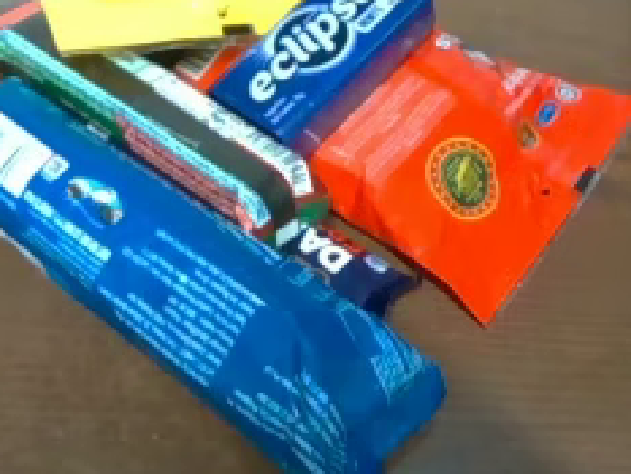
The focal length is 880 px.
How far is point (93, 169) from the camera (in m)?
0.257
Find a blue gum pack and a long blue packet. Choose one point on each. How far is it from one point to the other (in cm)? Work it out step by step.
Blue gum pack: at (337, 44), depth ≈ 29.8 cm
Long blue packet: at (277, 350), depth ≈ 22.7 cm
Difference across the image ≈ 8.9 cm
Depth difference = 29.8 - 22.7 = 7.1 cm
Total distance = √(difference across the image² + depth difference²) = √(8.9² + 7.1²) = 11.4 cm
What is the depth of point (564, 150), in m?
0.314
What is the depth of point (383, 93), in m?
0.308
